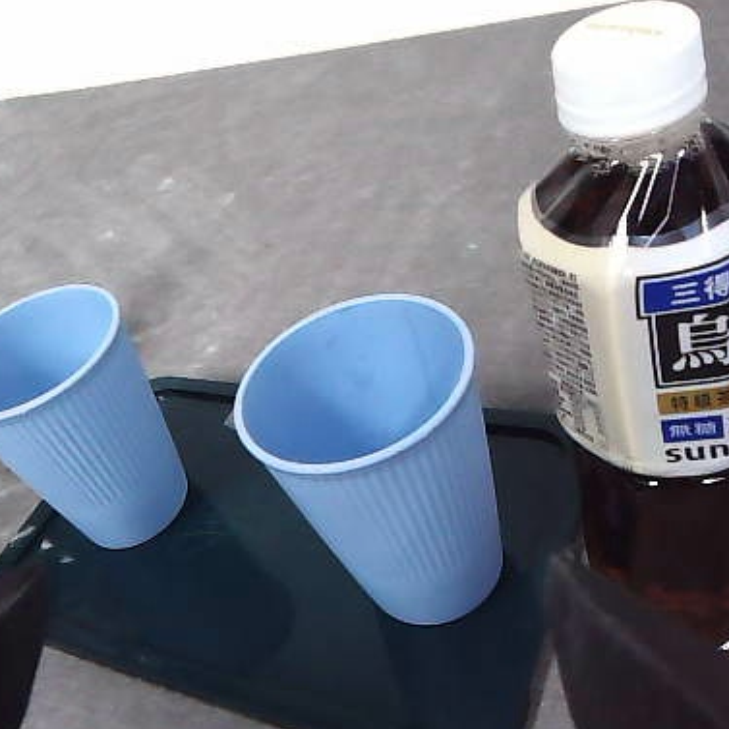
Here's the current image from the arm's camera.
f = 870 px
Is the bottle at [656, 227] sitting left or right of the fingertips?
right
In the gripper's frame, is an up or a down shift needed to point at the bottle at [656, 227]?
up
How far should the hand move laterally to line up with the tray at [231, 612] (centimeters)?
left by 2.8 cm
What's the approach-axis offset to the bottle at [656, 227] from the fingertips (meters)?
~0.084 m
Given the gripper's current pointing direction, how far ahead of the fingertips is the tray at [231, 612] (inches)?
~7.9 in
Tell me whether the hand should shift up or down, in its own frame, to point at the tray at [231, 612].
down
